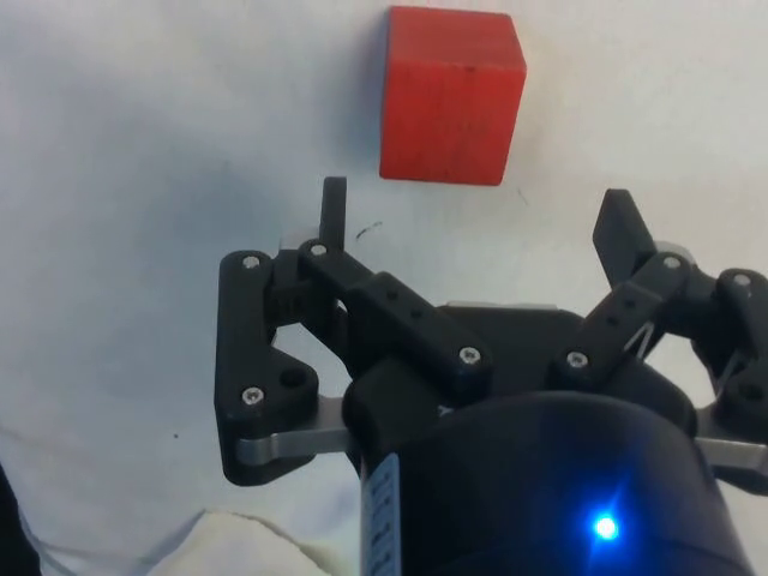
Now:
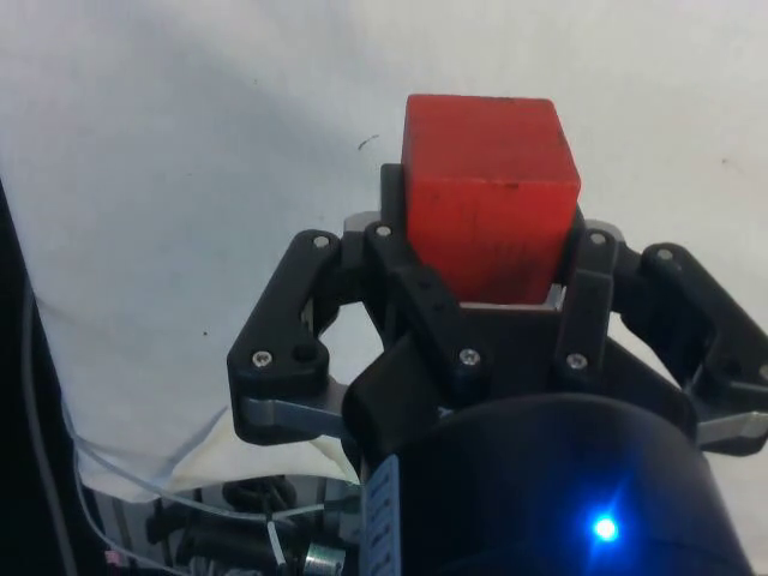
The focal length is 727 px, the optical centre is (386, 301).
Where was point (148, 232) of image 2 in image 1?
[102, 331]
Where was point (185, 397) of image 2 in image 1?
[157, 500]
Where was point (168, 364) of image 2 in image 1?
[136, 467]
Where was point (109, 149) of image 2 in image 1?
[48, 241]
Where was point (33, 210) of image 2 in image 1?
out of view
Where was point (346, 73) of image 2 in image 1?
[339, 152]
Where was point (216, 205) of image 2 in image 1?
[183, 301]
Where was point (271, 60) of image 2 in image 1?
[244, 138]
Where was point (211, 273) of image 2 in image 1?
[181, 372]
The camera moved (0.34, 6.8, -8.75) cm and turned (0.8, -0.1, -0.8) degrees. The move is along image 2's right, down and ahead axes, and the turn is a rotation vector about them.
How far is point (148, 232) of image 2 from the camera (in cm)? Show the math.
Same point in image 1: (102, 331)
Lens distortion: small
With the camera's turn undone = (102, 331) rotated by (-0.8, 0.1, 0.8) degrees = (103, 337)
Shift in y = 337 - 232 = 105 px
Pixels from centre = 337 - 301 = 36 px
Depth = (focal length × move down - pixels from centre × move ahead) / shift = (727 × 6.8 - 36 × (-8.75)) / 105 = (4943.6 - (-315)) / 105 = 5258.6 / 105 = 50.1 cm
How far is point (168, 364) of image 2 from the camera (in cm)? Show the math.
Same point in image 1: (136, 467)
Lens distortion: small
With the camera's turn undone = (136, 467) rotated by (-0.8, 0.1, 0.8) degrees = (134, 474)
Shift in y = 474 - 364 = 110 px
Pixels from centre = 474 - 301 = 173 px
Depth = (focal length × move down - pixels from centre × move ahead) / shift = (727 × 6.8 - 173 × (-8.75)) / 110 = (4943.6 - (-1513.75)) / 110 = 6457.35 / 110 = 58.7 cm
